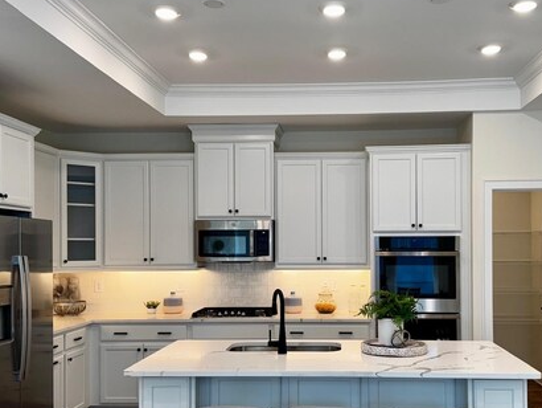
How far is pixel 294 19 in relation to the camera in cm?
342

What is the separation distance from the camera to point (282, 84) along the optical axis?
476 centimetres

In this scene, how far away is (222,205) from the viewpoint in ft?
17.4

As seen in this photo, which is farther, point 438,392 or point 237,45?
point 237,45

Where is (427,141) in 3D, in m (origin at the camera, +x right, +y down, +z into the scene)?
(1.54, -0.62, 5.49)

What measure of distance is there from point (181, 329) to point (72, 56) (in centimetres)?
255

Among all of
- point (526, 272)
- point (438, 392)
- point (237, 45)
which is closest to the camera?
point (438, 392)

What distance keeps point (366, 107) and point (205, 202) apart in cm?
171

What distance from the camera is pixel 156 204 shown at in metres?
5.48

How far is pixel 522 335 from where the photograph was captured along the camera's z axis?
6.18 metres

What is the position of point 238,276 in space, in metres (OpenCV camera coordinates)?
(-0.32, 0.73, 5.66)

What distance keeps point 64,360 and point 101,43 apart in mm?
2525

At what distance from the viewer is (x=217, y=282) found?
18.7 ft

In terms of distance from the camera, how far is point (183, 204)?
5.45m

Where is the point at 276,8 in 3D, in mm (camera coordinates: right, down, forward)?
(39, -1103, 3275)

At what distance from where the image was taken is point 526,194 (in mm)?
6379

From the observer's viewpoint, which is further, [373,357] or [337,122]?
[337,122]

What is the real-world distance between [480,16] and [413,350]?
6.51 feet

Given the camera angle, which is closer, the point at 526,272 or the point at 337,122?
the point at 337,122

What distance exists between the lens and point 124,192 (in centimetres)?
552

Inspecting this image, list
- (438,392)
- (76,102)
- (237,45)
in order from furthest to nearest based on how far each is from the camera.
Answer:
(76,102) → (237,45) → (438,392)

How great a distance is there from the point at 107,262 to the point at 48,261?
140 cm

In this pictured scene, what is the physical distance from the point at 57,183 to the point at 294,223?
7.08 ft
